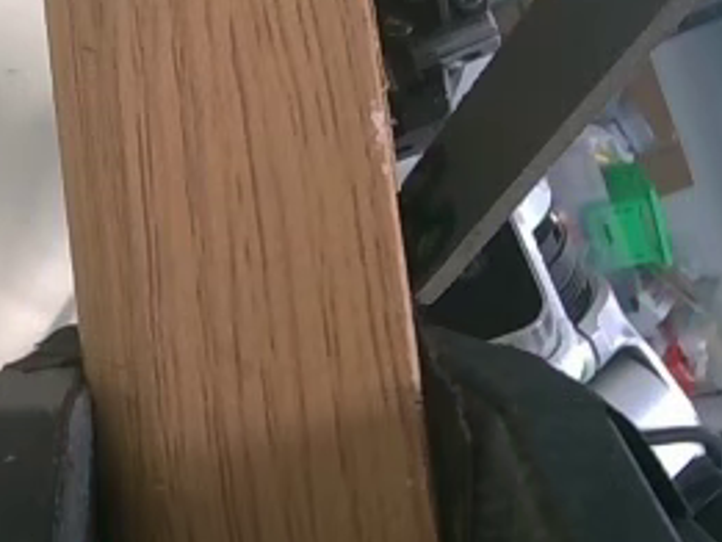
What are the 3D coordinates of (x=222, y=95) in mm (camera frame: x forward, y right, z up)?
(85, -11, 14)

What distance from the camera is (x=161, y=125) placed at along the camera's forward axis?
8.4 cm

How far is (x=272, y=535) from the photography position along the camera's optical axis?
0.079 m

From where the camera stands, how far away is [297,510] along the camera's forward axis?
79 mm

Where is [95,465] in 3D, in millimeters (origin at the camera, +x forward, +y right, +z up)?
(83, -21, -15)

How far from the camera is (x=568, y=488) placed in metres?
0.069

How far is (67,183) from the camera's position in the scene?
8.8 centimetres

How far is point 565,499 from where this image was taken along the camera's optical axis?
6.8 centimetres

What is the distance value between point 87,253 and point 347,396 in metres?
0.024

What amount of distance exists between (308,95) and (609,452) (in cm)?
3.4

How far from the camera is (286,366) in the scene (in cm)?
8.0

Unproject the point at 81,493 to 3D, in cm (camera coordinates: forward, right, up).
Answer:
(7.4, -2.0, -1.6)

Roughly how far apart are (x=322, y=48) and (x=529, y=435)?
0.034 metres

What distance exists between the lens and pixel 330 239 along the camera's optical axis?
3.24 inches

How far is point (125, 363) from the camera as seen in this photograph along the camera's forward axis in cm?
8.1
